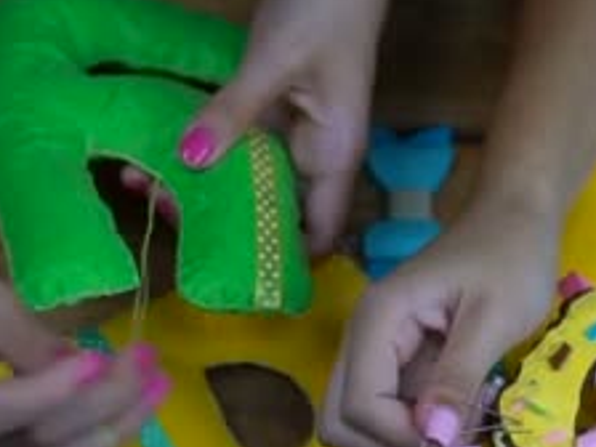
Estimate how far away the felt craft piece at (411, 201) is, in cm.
95.5
